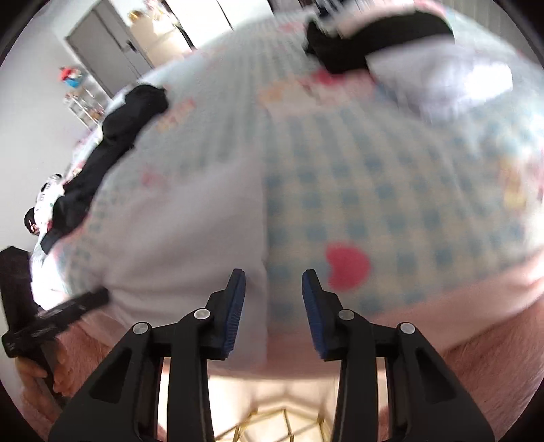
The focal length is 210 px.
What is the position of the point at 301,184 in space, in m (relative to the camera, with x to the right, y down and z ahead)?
(0.026, -0.032, 0.177)

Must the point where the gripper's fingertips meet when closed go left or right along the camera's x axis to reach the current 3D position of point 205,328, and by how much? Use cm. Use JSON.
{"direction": "left", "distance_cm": 2.6}

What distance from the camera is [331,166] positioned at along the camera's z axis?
17.5cm

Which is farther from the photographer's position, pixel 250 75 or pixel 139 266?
pixel 250 75

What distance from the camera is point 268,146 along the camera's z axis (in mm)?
216

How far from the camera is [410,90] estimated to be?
15.8 centimetres

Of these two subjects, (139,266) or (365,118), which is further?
(365,118)

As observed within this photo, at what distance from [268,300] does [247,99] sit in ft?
1.006

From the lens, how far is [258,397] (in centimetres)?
48.2

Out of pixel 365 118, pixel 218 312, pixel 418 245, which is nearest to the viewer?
pixel 218 312

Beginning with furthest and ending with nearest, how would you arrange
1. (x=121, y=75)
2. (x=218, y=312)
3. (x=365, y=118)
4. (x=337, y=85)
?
(x=121, y=75) → (x=337, y=85) → (x=365, y=118) → (x=218, y=312)

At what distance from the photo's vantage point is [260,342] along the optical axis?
0.119m

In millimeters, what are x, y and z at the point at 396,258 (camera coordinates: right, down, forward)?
(86, 26, 123)

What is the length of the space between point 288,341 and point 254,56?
2.021 feet

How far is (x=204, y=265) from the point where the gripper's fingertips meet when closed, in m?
0.046

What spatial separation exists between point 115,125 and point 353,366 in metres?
0.642

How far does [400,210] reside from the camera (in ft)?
0.439

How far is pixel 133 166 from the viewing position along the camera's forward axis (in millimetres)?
328

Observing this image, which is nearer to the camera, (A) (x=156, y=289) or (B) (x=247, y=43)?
(A) (x=156, y=289)

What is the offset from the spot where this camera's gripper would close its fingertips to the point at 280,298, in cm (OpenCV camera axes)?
(0.6, 1.9, 1.3)

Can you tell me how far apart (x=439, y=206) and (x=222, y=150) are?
23.6cm

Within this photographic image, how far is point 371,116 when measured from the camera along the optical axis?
189mm

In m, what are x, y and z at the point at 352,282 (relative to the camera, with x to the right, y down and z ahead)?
(0.055, 0.041, 0.130)

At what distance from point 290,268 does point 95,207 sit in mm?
401

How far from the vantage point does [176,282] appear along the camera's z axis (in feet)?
0.439

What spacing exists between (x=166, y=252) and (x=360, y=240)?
14.0 centimetres

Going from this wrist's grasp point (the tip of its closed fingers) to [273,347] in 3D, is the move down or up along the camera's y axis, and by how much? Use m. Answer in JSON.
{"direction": "down", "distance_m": 0.057}
